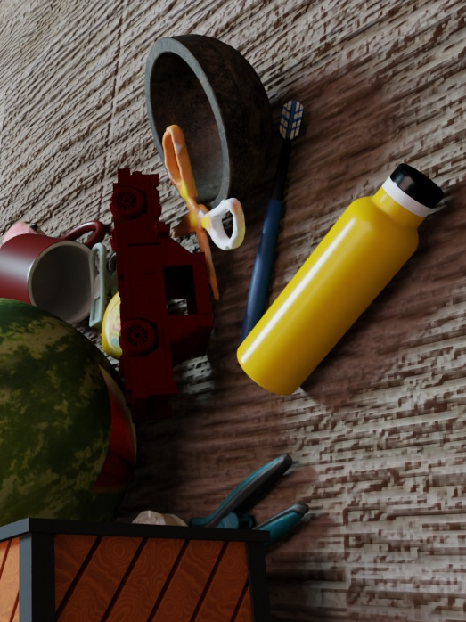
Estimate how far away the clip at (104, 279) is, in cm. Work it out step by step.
Opposite edges: (100, 242), (99, 324)
Physical size parallel to the image plane ≈ 6.8 cm
Size in pixels = √((100 - 99)² + (324 - 242)²) = 82 px
Focal length ≈ 820 px
Distance = focal length · physical size / size in pixels = 820 · 6.8 / 82 = 68.0 cm
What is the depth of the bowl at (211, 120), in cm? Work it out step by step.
Opposite edges: (210, 36), (210, 206)
Physical size parallel to the image plane ≈ 11.5 cm
Size in pixels = 206 - 36 = 170 px
Distance = focal length · physical size / size in pixels = 820 · 11.5 / 170 = 55.5 cm
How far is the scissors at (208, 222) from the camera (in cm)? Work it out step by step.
Opposite edges: (172, 125), (218, 299)
Physical size parallel to the image plane ≈ 12.2 cm
Size in pixels = √((218 - 172)² + (299 - 125)²) = 180 px
Distance = focal length · physical size / size in pixels = 820 · 12.2 / 180 = 55.6 cm
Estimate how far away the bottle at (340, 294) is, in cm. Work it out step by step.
Opposite edges: (423, 175), (257, 385)
Physical size parallel to the image plane ≈ 15.1 cm
Size in pixels = √((423 - 257)² + (385 - 175)²) = 268 px
Distance = focal length · physical size / size in pixels = 820 · 15.1 / 268 = 46.2 cm
